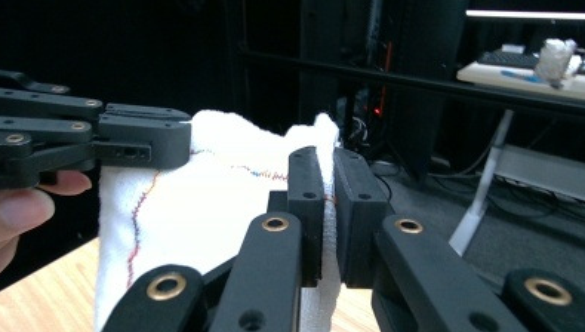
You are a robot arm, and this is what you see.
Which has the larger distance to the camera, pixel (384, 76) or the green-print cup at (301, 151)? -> No green-print cup in view.
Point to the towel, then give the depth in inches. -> (208, 202), 6 inches
